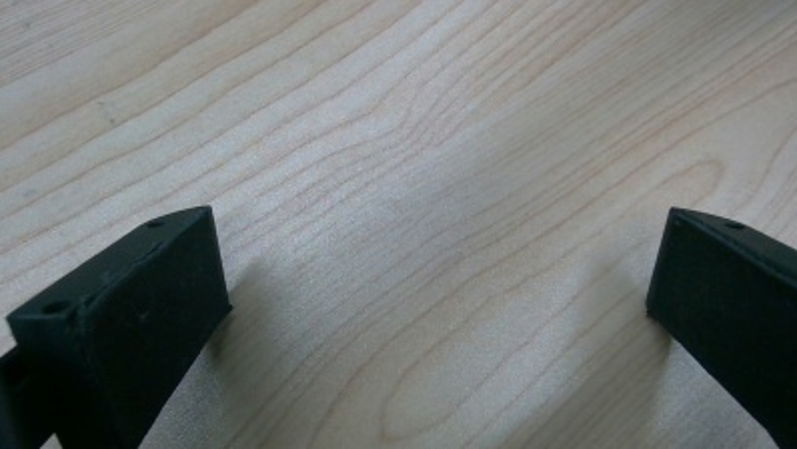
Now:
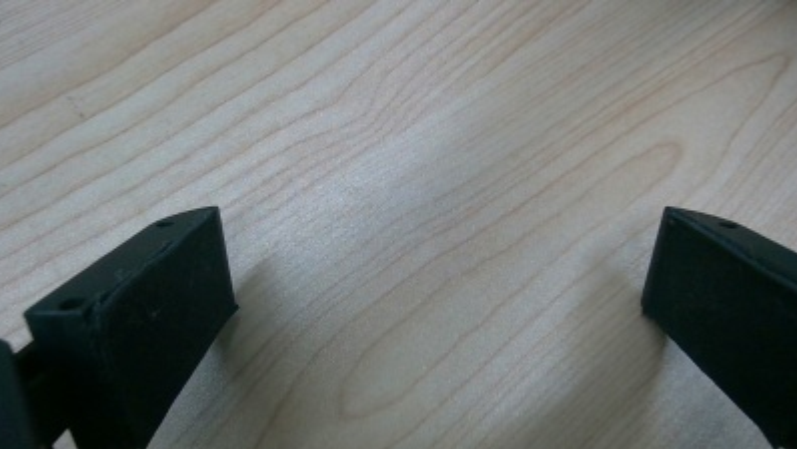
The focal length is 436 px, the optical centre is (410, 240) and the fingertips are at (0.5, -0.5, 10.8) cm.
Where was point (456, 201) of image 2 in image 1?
[498, 216]
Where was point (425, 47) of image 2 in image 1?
[462, 58]
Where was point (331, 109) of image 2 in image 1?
[367, 119]
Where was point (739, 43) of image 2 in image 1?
[779, 60]
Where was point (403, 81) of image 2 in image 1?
[439, 92]
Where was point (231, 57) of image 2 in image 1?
[264, 64]
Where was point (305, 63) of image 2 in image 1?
[340, 71]
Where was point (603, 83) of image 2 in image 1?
[642, 98]
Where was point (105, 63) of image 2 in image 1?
[136, 68]
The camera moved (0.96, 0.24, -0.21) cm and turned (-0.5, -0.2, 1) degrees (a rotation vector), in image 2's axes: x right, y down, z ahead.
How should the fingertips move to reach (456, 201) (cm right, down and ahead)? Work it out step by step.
In image 1: (498, 216)
Lens distortion: small
Without the rotation = (498, 216) rotated by (0.5, 0.2, -1) degrees = (499, 211)
Shift in x = 499 - 456 = 43 px
Pixels from centre = 499 - 410 = 89 px
Depth = (focal length * move right - pixels from centre * move ahead) / shift = (436 * 0.96 - 89 * (-0.21)) / 43 = (418.56 - (-18.69)) / 43 = 437.25 / 43 = 10.2 cm
Right of the camera = (x - centre x) * depth / focal length = (456 - 410) * 10.2 / 436 = 1.1 cm
Down from the camera = (y - centre y) * depth / focal length = (201 - 240) * 10.2 / 436 = -0.9 cm
Offset = (right, down, depth) - fingertips = (1.1, -0.9, 10.2) - (0.5, -0.5, 10.8) = (0.6, -0.4, -0.6) cm
If I closed now, would that point be between the fingertips? yes
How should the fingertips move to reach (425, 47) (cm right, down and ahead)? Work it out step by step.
In image 1: (462, 58)
Lens distortion: small
Without the rotation = (462, 58) rotated by (0.5, 0.2, -1) degrees = (461, 53)
Shift in x = 461 - 425 = 36 px
Pixels from centre = 461 - 410 = 51 px
Depth = (focal length * move right - pixels from centre * move ahead) / shift = (436 * 0.96 - 51 * (-0.21)) / 36 = (418.56 - (-10.71)) / 36 = 429.27 / 36 = 11.9 cm
Right of the camera = (x - centre x) * depth / focal length = (425 - 410) * 11.9 / 436 = 0.4 cm
Down from the camera = (y - centre y) * depth / focal length = (47 - 240) * 11.9 / 436 = -5.3 cm
Offset = (right, down, depth) - fingertips = (0.4, -5.3, 11.9) - (0.5, -0.5, 10.8) = (-0.1, -4.8, 1.1) cm
If I closed now, would that point be between the fingertips? no
